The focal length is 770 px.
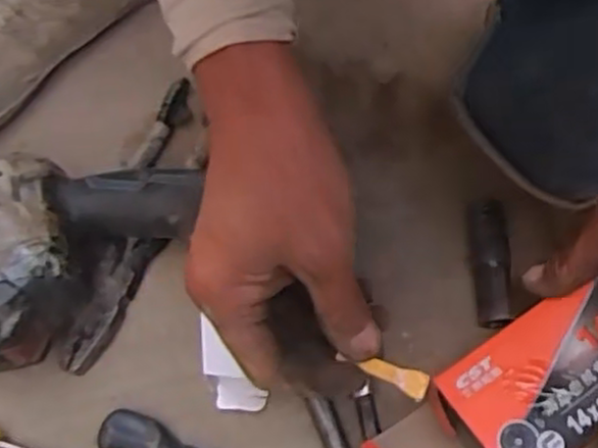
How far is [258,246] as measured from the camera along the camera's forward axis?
320mm

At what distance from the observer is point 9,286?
42.6cm

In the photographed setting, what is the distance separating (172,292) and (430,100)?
216 millimetres

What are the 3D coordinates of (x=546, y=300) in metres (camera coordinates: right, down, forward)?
(0.137, 0.042, 0.412)

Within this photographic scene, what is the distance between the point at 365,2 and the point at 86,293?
0.901 ft

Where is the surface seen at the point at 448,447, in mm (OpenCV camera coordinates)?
(87, 131, 433)

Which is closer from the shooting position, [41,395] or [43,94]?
[41,395]

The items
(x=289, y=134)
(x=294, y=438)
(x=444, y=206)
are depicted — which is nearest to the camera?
(x=289, y=134)

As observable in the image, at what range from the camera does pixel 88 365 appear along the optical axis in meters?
0.483

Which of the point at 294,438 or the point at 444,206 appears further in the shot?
the point at 444,206

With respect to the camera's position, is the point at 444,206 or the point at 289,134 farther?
the point at 444,206

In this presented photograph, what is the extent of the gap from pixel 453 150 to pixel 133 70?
23.1 centimetres

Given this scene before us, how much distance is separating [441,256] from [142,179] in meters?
0.194

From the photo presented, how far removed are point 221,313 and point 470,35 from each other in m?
0.314

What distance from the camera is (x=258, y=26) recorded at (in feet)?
1.084

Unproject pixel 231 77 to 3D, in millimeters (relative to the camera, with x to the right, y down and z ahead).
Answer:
(-27, -59, 323)

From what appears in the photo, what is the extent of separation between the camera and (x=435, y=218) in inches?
19.95

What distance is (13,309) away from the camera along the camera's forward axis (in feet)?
1.392

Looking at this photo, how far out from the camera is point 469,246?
48.5cm

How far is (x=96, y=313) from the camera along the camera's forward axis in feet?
1.585

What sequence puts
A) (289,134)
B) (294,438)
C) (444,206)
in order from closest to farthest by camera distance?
(289,134)
(294,438)
(444,206)

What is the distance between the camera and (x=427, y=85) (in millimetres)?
531

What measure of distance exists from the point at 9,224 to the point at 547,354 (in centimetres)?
30.0
